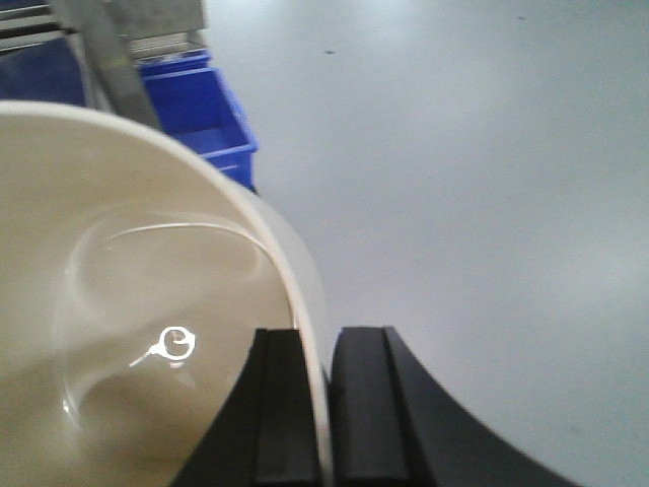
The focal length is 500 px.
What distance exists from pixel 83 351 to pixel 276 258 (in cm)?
10.4

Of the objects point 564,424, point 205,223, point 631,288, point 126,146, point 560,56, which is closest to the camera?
point 126,146

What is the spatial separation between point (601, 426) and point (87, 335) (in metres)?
1.271

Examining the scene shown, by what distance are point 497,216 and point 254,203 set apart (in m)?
1.411

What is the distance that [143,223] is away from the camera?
6.55 inches

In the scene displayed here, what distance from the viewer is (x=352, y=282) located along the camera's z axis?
54.92 inches

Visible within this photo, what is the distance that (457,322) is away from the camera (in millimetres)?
1278

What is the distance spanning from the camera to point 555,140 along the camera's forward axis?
1.369 meters

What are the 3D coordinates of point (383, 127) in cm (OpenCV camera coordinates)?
(18.4, -30.8, 157.1)

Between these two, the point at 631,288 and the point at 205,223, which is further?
the point at 631,288

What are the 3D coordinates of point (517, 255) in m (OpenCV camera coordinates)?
(0.525, 0.081, 1.374)

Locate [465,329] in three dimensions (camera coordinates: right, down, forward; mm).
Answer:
(354, 260, 1264)

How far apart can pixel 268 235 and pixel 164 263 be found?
7.8 cm

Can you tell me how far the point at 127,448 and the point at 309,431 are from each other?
0.120 metres

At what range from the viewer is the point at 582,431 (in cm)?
113.2

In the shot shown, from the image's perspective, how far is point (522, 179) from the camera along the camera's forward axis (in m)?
1.506

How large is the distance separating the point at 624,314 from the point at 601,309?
5.0 centimetres

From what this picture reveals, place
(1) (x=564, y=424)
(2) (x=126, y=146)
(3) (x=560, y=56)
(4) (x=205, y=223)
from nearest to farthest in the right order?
(2) (x=126, y=146), (4) (x=205, y=223), (1) (x=564, y=424), (3) (x=560, y=56)

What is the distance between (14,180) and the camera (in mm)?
134

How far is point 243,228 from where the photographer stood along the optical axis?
0.536ft

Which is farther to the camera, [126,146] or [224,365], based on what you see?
[224,365]

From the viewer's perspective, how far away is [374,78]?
1.757 meters
